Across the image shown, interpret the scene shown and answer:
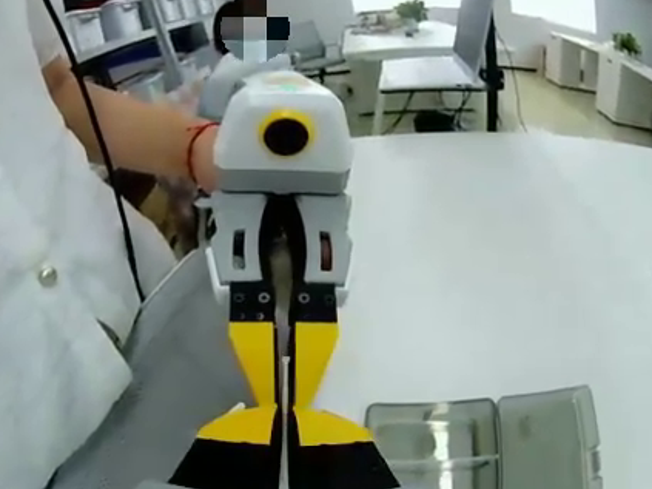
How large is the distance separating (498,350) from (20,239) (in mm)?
426

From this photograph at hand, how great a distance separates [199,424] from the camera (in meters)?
0.244

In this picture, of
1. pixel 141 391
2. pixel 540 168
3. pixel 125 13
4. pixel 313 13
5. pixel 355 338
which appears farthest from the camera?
pixel 313 13

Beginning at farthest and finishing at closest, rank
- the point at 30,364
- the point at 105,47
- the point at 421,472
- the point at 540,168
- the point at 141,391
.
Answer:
the point at 105,47 > the point at 540,168 > the point at 421,472 > the point at 141,391 > the point at 30,364

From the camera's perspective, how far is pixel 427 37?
6.789 ft

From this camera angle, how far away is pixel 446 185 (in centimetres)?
54.6

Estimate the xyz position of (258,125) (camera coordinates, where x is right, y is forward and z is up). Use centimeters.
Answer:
(-3.1, 14.7, 5.8)

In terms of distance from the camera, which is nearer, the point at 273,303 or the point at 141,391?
the point at 273,303

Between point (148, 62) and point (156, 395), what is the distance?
8.041 feet

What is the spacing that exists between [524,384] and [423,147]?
1.735 feet

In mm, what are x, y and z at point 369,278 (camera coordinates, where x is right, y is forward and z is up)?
(56, 420, -43)

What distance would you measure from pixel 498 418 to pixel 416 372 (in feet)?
0.351

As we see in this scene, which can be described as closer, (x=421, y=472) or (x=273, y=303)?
(x=273, y=303)

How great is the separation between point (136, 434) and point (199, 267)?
0.525 ft

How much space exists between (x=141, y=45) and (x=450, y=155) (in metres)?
2.263

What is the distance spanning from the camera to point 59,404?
0.129 metres

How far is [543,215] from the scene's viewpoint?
45.3cm

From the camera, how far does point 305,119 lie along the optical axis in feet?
0.482

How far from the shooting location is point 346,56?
6.059ft

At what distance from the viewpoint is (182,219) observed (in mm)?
1048

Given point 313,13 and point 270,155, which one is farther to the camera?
point 313,13

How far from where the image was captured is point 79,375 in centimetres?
14.6

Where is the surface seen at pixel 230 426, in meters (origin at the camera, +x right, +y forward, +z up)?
(-0.027, 0.084, -0.055)
